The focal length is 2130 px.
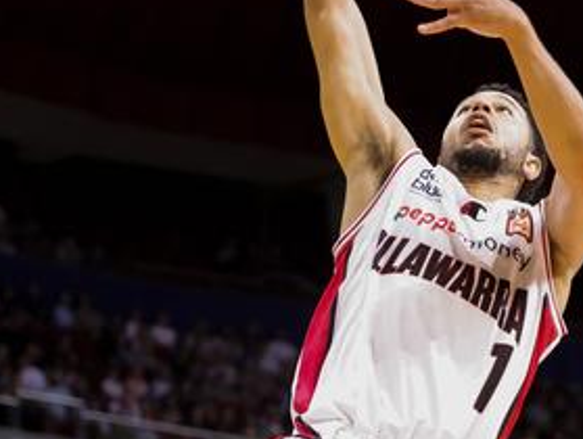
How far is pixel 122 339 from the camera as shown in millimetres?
30654

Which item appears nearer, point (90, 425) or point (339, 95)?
point (339, 95)

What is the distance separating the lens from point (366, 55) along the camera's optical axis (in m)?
6.56

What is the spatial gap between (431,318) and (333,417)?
16.0 inches

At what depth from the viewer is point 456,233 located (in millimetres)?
6256

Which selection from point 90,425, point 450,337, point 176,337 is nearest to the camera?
point 450,337

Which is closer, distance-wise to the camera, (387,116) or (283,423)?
(387,116)

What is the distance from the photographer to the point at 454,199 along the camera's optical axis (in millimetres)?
6399

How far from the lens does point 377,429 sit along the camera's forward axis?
5.96 m

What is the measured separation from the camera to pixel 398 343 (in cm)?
608

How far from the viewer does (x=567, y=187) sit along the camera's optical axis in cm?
626

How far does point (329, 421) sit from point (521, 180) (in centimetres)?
111

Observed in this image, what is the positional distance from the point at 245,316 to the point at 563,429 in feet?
17.7

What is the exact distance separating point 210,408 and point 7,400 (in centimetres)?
404

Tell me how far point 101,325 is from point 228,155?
622cm

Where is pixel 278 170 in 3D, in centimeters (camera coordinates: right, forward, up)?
(-22, 3699, 85)

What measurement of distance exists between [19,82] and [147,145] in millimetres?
3335

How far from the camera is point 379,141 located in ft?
21.3

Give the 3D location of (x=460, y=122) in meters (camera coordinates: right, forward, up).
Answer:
(0.52, 6.57, 0.30)

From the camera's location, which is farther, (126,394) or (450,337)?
(126,394)

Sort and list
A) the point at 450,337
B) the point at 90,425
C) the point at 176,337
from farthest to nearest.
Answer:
the point at 176,337 → the point at 90,425 → the point at 450,337

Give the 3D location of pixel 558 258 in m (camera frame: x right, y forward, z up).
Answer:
(0.80, 6.38, -0.12)

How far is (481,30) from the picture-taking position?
5869mm
